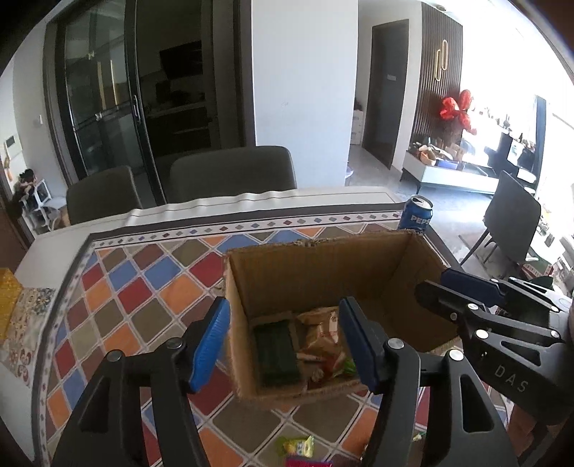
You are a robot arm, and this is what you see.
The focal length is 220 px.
### Depth reading at the spot at x=314, y=403 (cm)? Tell me briefly.
Roughly 22.8 cm.

### Determine the additional camera distance of the spot at x=397, y=164 over the spot at x=182, y=306. I need it in cm. Answer in a sentence.
The spot at x=397, y=164 is farther by 201.6 cm.

### Tell me how far it is between the spot at x=366, y=201 and the spot at x=375, y=134. I need it in cm. Tell me briefly.
Just about 300.9 cm.

### What depth would a depth sensor at the camera report for the spot at x=212, y=290 (cm)? Tell me briefly.
36.3 cm or so.

